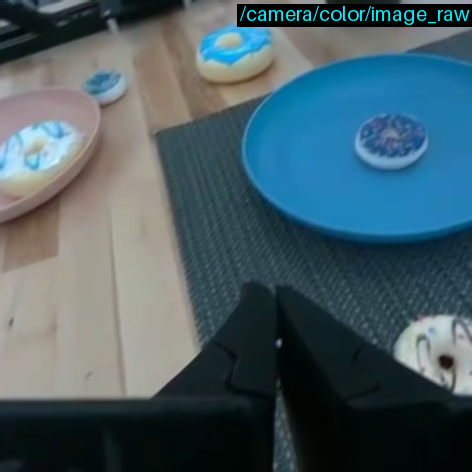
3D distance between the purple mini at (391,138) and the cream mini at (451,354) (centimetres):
16.3
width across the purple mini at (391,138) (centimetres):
4.9
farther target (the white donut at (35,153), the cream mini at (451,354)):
white donut
